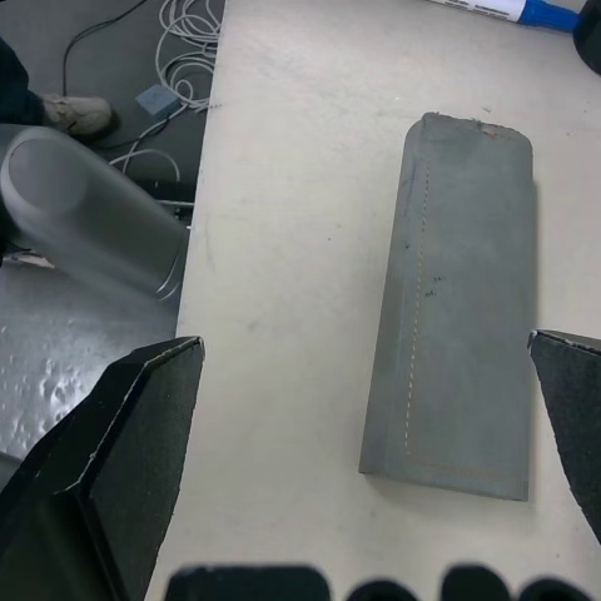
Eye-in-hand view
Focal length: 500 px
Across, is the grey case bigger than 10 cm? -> nope
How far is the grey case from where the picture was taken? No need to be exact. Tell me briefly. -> 19 cm, roughly.
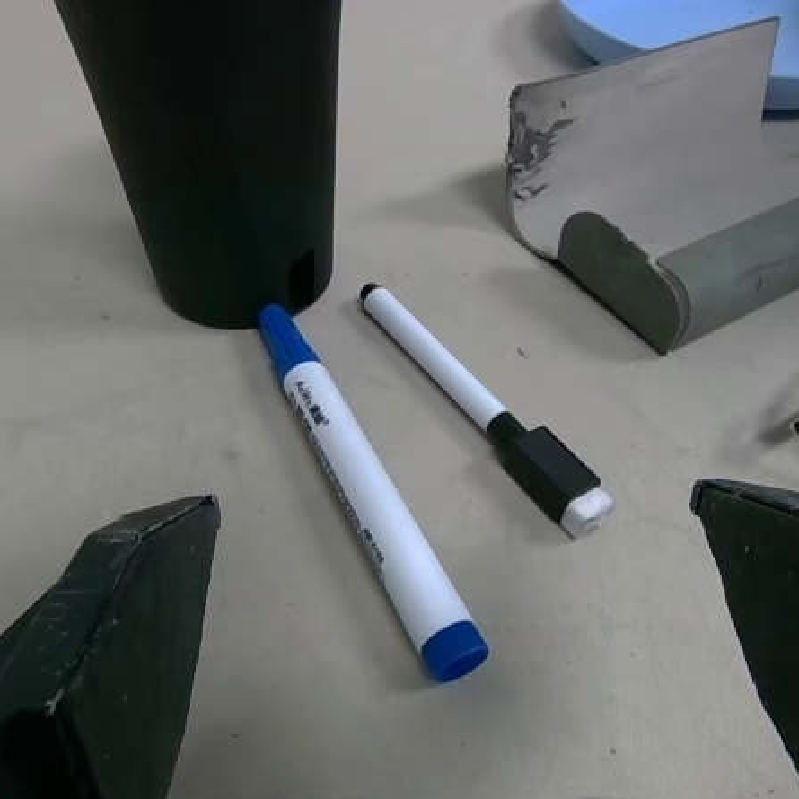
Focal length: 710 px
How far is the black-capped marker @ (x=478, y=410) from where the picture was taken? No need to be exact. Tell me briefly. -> 18 cm, roughly.
